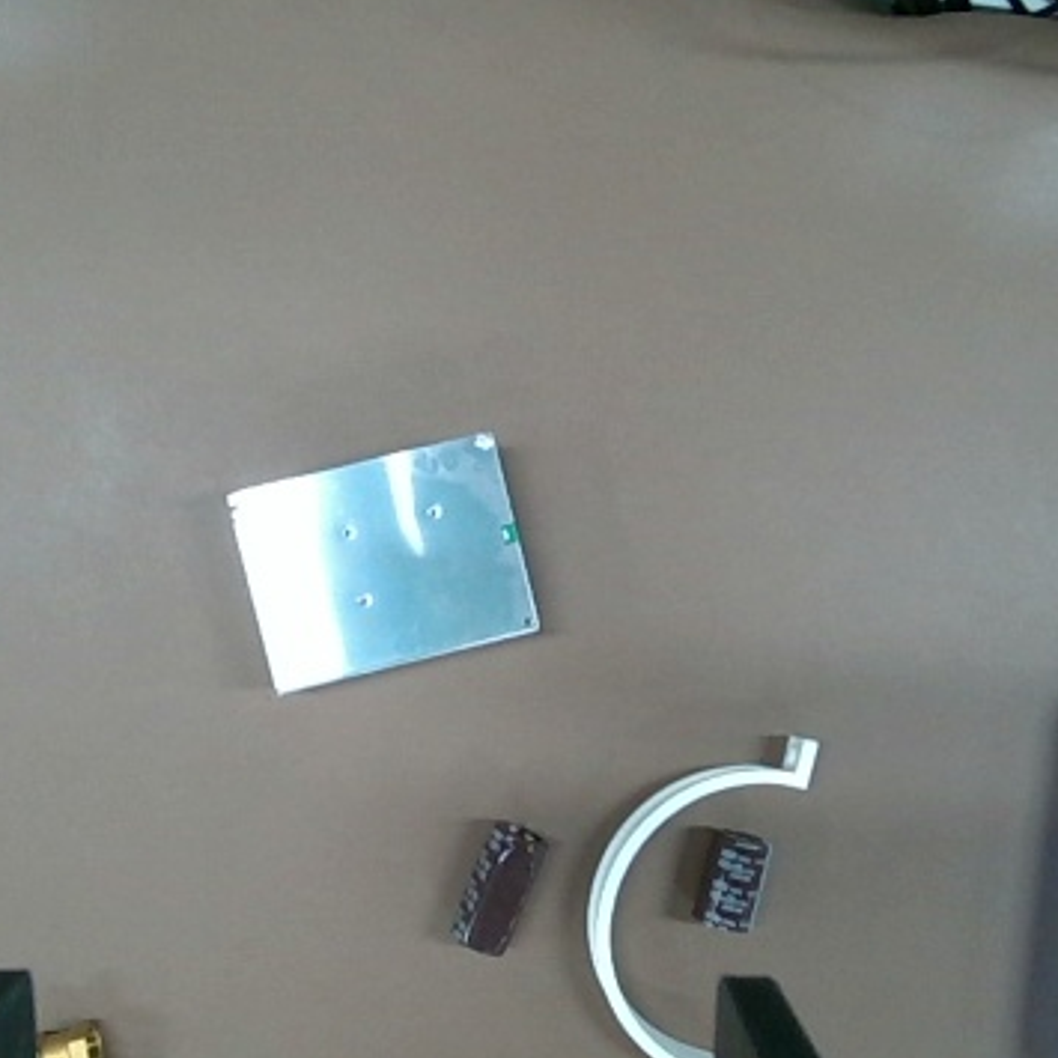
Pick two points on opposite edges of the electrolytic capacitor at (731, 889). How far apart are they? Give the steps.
True size ≈ 4.9 cm
Edges: (723, 928), (744, 832)
Size in the image = √((744 − 723)² + (928 − 832)²) = 98 px
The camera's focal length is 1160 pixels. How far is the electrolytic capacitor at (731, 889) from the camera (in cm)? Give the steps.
Distance = focal length × true size / size in the image = 1160 × 4.9 / 98 = 58.0 cm
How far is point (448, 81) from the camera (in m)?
0.59
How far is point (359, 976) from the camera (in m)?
0.59
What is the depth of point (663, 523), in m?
0.60
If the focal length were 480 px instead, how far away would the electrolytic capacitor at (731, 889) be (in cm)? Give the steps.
Distance = focal length × true size / size in the image = 480 × 4.9 / 98 = 24.0 cm
